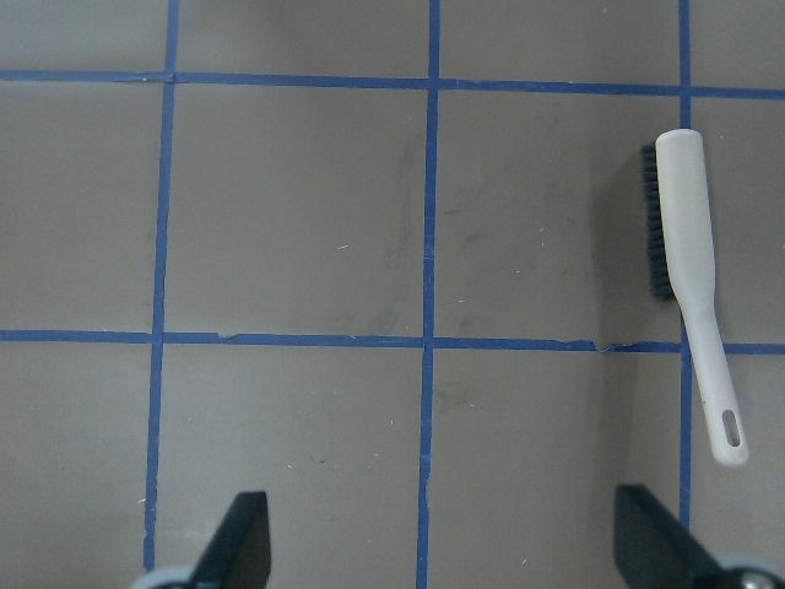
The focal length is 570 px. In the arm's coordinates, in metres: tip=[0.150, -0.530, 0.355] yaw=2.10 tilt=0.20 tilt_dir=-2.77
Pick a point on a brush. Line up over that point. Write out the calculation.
Brush: at (675, 166)
Where the gripper would land: (401, 398)
Gap right in the picture ≈ 0.229 m
Gap up in the picture ≈ 0.189 m
Picture right, in the arm's axes = (cos(yaw), sin(yaw)) = (cos(2.10), sin(2.10)) = (-0.505, 0.863)
Picture up, in the arm's axes = (-sin(yaw), cos(yaw)) = (-0.863, -0.505)
Move = gap right × picture right + gap up × picture up = 0.229 × (-0.505, 0.863) + 0.189 × (-0.863, -0.505) = (-0.279, 0.102) m
Goal = tip + move = (0.150, -0.530) + (-0.279, 0.102) = (-0.129, -0.428) m
Distance to move = √((-0.279)² + 0.102²) = 0.297 m
Already lined up (within 0.02 m)? 0.297 ≥ 0.02, so no
